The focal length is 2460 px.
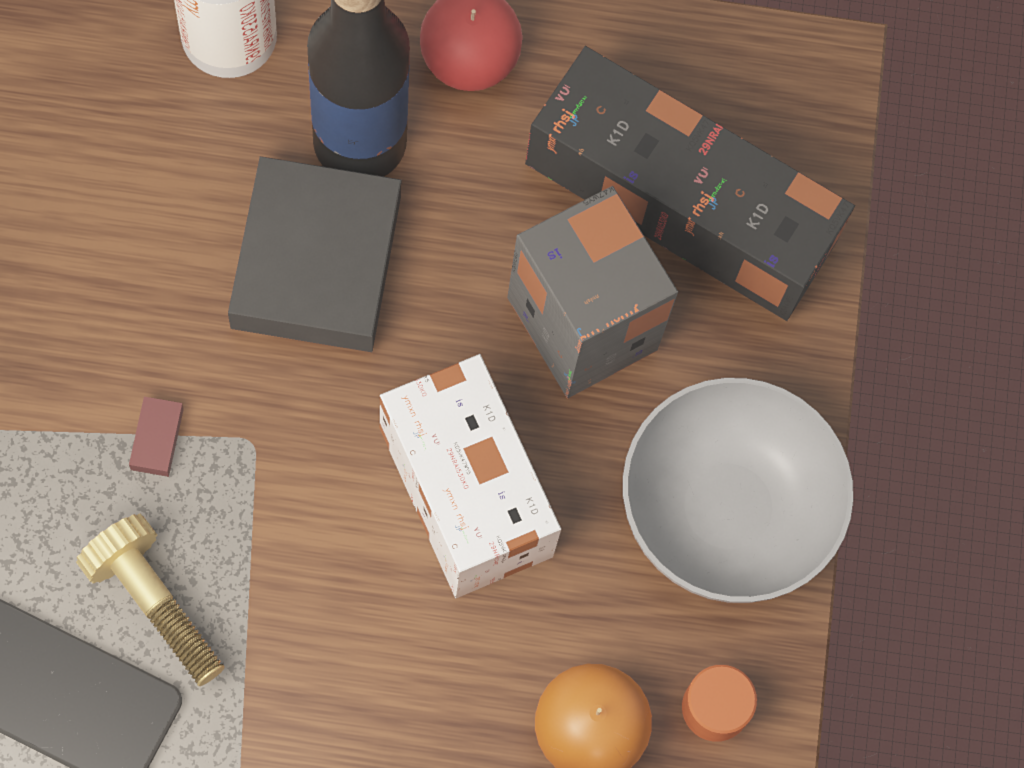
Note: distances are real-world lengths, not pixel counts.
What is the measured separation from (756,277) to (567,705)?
0.296 m

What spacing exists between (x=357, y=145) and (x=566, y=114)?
0.130 meters

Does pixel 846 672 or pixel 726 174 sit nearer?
pixel 726 174

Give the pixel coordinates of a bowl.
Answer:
(737, 490)

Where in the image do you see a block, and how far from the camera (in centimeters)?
[156, 436], 149.3 centimeters

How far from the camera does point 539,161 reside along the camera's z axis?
1.555 metres

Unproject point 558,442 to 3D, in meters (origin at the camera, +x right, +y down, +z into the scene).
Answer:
(0.029, 0.036, 1.519)

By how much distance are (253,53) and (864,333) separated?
897 millimetres

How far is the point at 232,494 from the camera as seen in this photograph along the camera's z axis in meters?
1.498

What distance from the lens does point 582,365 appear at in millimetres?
1471

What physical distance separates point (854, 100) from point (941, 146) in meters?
0.778

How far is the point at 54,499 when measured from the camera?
4.891 feet

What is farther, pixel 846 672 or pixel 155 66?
pixel 846 672

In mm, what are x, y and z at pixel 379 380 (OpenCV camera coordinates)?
(-82, -2, 1525)

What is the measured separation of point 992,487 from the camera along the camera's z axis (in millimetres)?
2253

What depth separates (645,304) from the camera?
1429 mm

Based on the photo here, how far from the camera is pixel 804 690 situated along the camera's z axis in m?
1.481

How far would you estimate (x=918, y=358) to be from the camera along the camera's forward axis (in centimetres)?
228.7

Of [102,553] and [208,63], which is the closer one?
[102,553]
